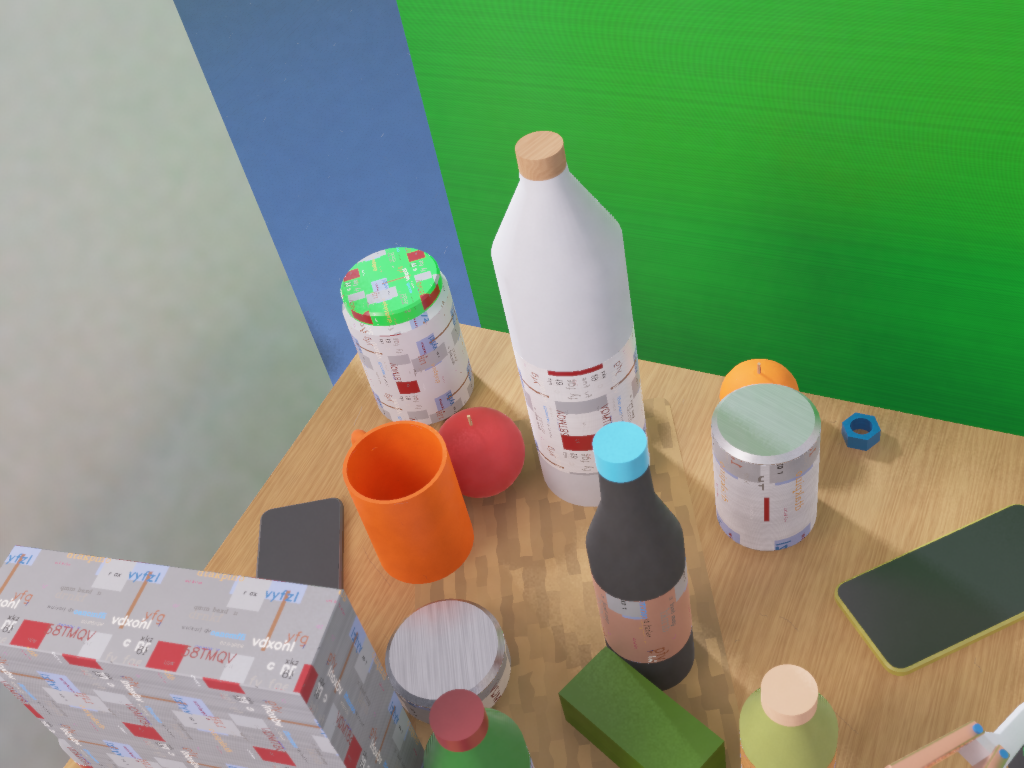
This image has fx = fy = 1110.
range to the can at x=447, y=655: 76.7cm.
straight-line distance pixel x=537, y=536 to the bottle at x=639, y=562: 21.8cm.
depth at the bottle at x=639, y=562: 65.6cm.
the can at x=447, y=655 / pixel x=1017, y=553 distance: 40.4cm.
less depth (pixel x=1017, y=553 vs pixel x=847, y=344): Pixel x=1017, y=553.
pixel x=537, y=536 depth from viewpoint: 86.6cm.
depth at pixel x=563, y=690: 73.1cm.
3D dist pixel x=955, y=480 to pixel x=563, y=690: 34.3cm.
